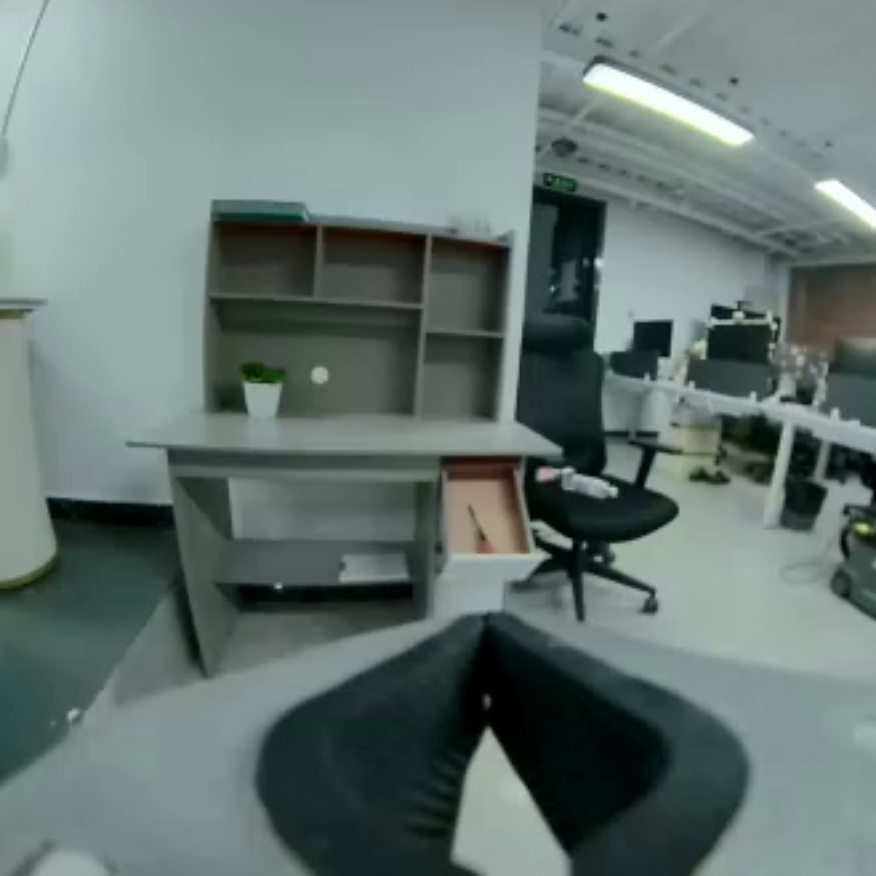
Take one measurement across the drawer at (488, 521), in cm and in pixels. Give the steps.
Physical size ≈ 20.1 cm
Edge pixels: (443, 521), (525, 521)
Apparent size = 525 - 443 = 82 px
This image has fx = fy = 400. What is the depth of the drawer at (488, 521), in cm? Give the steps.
Distance = focal length * physical size / apparent size = 400 * 20.1 / 82 = 98.0 cm
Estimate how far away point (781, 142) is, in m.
2.360
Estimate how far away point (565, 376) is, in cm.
174.6
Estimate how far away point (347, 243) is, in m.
1.179
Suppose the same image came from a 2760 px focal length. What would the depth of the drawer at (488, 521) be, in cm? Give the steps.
Distance = focal length * physical size / apparent size = 2760 * 20.1 / 82 = 676.5 cm
